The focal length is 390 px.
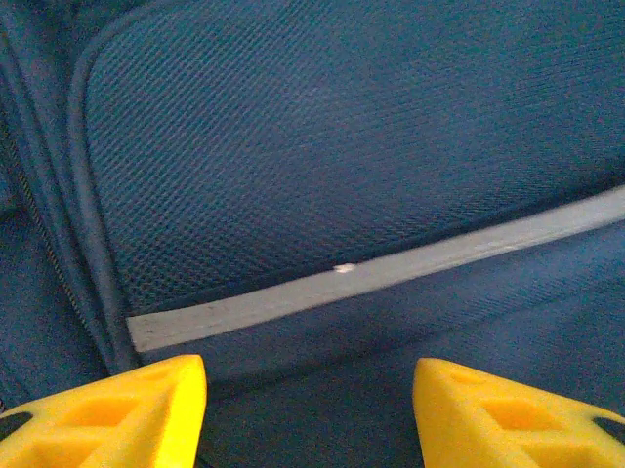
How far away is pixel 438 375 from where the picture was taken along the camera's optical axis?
8.0cm

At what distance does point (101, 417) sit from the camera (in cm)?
7.3

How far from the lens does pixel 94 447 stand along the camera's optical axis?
5.8 cm

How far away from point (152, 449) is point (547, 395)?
0.072 m

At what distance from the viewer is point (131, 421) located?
62 millimetres

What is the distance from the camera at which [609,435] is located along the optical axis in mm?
59

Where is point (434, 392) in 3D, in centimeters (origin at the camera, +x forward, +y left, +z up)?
(8.1, -2.7, -3.3)

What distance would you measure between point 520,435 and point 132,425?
62 millimetres

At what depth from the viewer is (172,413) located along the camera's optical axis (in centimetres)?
7.3

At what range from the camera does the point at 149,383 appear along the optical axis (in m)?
0.076

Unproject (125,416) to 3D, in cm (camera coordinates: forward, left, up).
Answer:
(7.0, 3.3, -3.3)

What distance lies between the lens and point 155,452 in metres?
0.067

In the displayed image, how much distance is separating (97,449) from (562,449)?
7.0cm

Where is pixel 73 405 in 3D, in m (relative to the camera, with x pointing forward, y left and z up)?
(0.068, 0.042, -0.030)

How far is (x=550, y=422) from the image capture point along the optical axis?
65 millimetres

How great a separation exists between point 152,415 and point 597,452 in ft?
0.229
